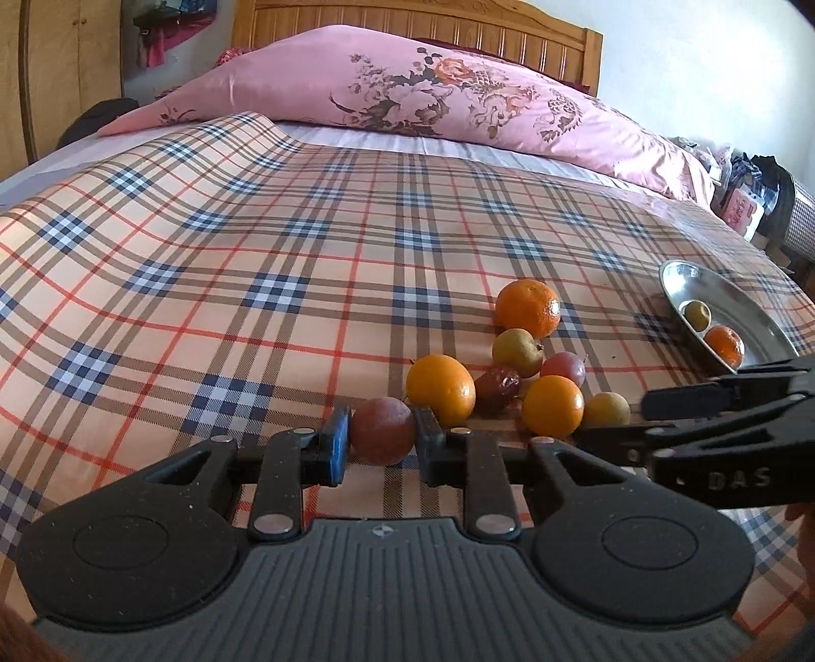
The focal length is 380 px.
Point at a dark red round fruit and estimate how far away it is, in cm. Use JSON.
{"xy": [382, 431], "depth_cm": 12.9}
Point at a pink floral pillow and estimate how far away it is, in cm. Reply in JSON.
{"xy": [433, 97], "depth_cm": 67.5}
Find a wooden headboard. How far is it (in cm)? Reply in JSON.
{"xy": [407, 22], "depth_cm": 145.1}
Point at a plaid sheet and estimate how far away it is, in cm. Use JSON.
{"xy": [254, 254], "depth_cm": 28.3}
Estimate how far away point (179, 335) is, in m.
0.205
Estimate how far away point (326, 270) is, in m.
0.275
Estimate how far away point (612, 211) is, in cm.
43.6
